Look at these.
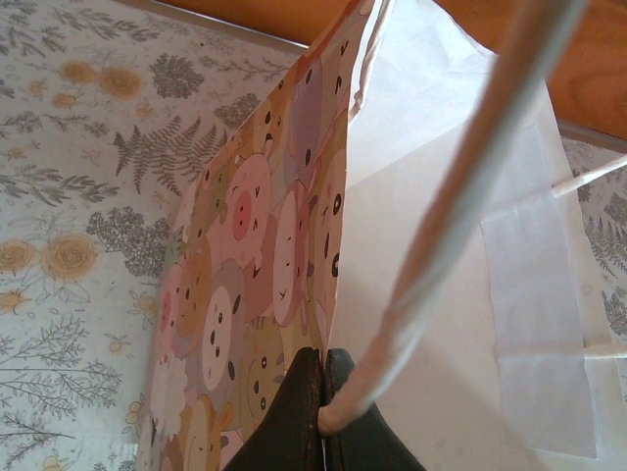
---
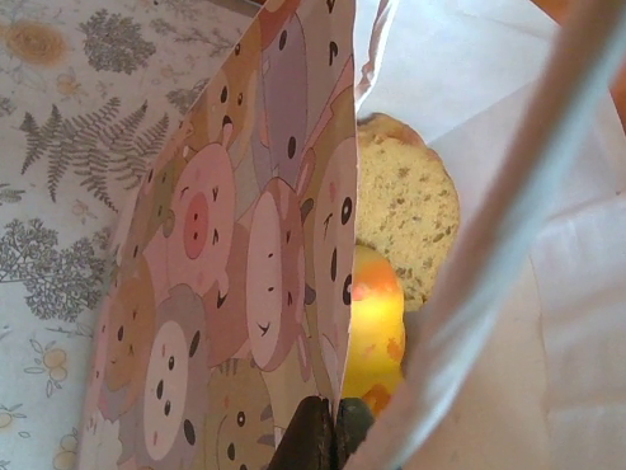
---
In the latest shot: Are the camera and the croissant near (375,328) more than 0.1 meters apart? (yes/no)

yes

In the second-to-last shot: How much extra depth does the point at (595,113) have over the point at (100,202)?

About 0.306 meters further away.

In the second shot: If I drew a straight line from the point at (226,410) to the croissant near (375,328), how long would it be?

roughly 0.080 meters

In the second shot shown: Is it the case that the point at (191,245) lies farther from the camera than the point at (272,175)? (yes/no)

yes

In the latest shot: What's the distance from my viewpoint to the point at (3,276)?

0.312 meters, roughly.

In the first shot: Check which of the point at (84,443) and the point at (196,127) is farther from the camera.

The point at (196,127), I'd say.

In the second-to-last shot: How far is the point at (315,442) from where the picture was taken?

It's about 0.060 meters away.

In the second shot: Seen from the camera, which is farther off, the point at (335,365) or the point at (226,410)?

The point at (226,410).

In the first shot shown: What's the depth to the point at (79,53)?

Maybe 0.398 meters.

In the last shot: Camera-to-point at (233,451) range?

I'd estimate 0.131 meters.

